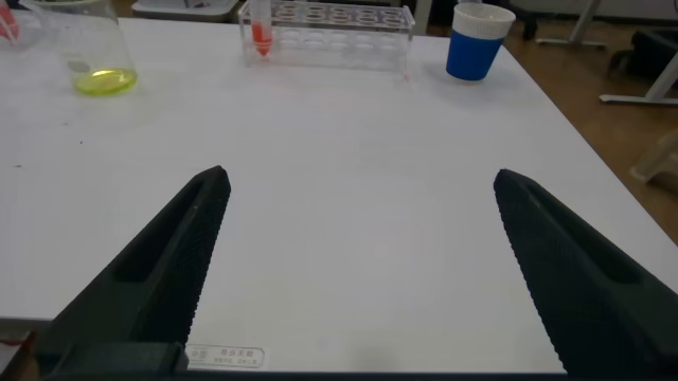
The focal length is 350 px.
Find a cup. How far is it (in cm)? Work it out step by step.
Pixel: (481, 24)
Edges: (450, 38), (500, 45)
Size in the image = √((500 − 450)² + (45 − 38)²) = 50 px
Physical size ≈ 6.6 cm
Distance from the camera = focal length × physical size / size in the image = 350 × 6.6 / 50 = 46.2 cm
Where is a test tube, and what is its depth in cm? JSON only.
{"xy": [262, 36], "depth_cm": 48.3}
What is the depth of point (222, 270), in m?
0.26
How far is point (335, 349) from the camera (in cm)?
21.9
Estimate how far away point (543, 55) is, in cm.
251.1
